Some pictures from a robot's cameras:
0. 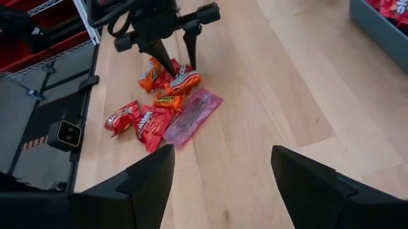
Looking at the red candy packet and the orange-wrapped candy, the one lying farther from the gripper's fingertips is the red candy packet.
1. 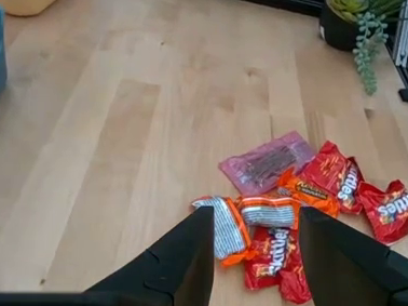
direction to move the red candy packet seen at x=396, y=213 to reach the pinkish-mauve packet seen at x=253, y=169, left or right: left
